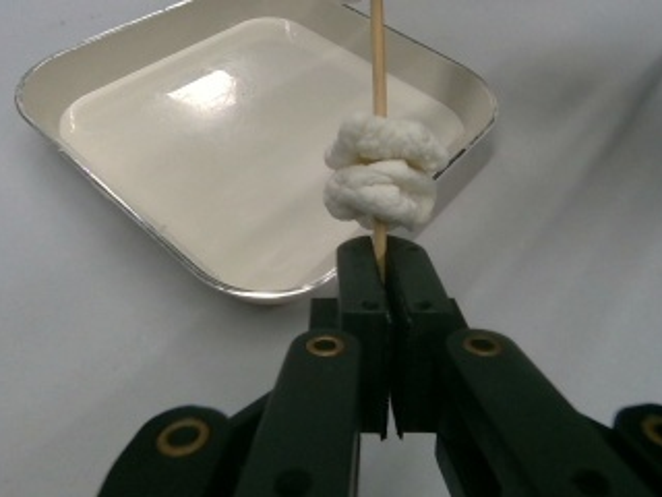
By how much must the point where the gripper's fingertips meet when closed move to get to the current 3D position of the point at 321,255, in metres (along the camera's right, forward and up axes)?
(-0.013, 0.043, 0.005)

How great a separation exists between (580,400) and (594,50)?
0.701 feet

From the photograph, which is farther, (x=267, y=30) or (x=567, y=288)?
(x=267, y=30)

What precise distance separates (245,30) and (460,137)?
0.125 meters

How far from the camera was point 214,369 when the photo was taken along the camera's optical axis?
132 mm

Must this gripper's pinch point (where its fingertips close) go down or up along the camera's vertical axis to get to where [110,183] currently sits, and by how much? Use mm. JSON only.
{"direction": "up", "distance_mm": 32}

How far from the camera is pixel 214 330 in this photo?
0.455 feet

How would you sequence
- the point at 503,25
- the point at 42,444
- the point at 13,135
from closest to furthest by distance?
the point at 42,444 < the point at 13,135 < the point at 503,25

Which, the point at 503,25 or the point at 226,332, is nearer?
the point at 226,332

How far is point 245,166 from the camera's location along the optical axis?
0.178m

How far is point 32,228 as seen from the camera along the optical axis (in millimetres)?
154

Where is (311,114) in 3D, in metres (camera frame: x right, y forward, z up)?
(-0.009, 0.199, 0.059)

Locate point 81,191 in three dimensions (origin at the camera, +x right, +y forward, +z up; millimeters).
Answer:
(-92, 165, 21)

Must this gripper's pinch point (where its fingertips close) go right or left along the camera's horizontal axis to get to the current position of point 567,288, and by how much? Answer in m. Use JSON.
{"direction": "right", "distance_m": 0.075}

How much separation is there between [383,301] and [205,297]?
0.275ft

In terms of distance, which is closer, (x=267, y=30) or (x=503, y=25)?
(x=267, y=30)

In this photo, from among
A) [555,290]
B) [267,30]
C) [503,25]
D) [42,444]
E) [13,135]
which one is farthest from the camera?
[503,25]

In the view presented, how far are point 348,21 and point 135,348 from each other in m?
0.182

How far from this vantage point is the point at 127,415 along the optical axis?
4.82 inches

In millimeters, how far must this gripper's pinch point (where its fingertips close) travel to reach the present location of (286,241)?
53

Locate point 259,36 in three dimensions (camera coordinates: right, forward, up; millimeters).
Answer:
(-37, 231, 109)

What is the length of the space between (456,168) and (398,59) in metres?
0.066

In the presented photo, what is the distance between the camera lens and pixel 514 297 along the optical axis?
0.156m

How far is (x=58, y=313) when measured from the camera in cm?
13.7

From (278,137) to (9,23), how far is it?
0.156 metres

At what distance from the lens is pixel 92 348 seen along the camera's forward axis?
13.2cm

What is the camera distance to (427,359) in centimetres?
7.2
